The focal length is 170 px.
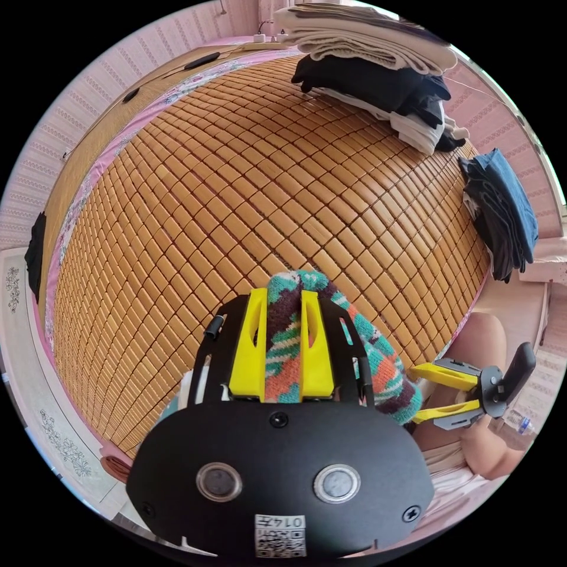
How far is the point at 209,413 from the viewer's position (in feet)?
0.146

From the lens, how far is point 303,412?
47mm

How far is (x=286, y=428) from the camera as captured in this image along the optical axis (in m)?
0.042

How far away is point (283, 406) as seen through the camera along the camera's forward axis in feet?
0.161

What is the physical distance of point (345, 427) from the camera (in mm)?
41

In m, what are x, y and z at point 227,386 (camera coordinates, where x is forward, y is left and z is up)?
(0.060, 0.024, -0.040)

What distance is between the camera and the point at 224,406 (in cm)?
4.8

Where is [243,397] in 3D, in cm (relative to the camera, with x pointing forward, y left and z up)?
(5.8, 1.7, -4.4)

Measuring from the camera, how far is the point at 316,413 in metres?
0.046

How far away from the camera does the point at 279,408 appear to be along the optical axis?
0.158ft

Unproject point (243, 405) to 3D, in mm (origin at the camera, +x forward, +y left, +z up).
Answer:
(48, 15, -40)

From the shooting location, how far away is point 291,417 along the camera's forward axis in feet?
0.149
